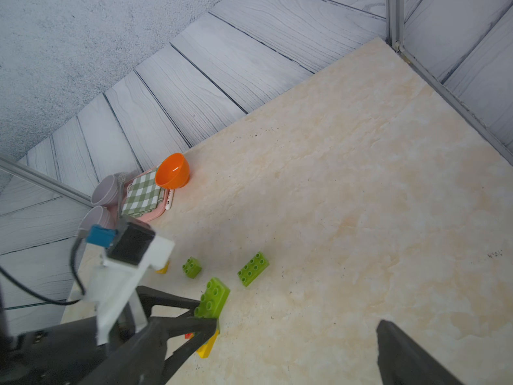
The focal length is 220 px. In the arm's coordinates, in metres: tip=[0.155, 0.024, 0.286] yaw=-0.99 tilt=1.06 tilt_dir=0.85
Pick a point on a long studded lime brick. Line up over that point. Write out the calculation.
Long studded lime brick: pixel (257, 265)
Going straight down, the gripper lands at: (357, 337)
Gap right in the picture ≈ -0.160 m
Gap up in the picture ≈ 0.111 m
Picture right, in the arm's axes = (cos(yaw), sin(yaw)) = (cos(-0.99), sin(-0.99)) = (0.549, -0.836)
Picture up, in the arm's axes = (-sin(yaw), cos(yaw)) = (0.836, 0.549)
Move = gap right * picture right + gap up * picture up = -0.160 * (0.549, -0.836) + 0.111 * (0.836, 0.549) = (0.005, 0.195) m
Target = tip + move = (0.155, 0.024) + (0.005, 0.195) = (0.160, 0.219) m
Length of the move = sqrt(0.005^2 + 0.195^2) = 0.195 m
Lined up before moving (within 0.02 m)? 0.195 >= 0.02, so no
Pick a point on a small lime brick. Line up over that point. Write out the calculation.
Small lime brick: pixel (192, 267)
Going straight down, the gripper lands at: (357, 337)
Gap right in the picture ≈ -0.322 m
Gap up in the picture ≈ 0.123 m
Picture right, in the arm's axes = (cos(yaw), sin(yaw)) = (cos(-0.99), sin(-0.99)) = (0.549, -0.836)
Picture up, in the arm's axes = (-sin(yaw), cos(yaw)) = (0.836, 0.549)
Move = gap right * picture right + gap up * picture up = -0.322 * (0.549, -0.836) + 0.123 * (0.836, 0.549) = (-0.074, 0.337) m
Target = tip + move = (0.155, 0.024) + (-0.074, 0.337) = (0.081, 0.361) m
Length of the move = sqrt((-0.074)^2 + 0.337^2) = 0.345 m
Lined up before moving (within 0.02 m)? 0.345 >= 0.02, so no
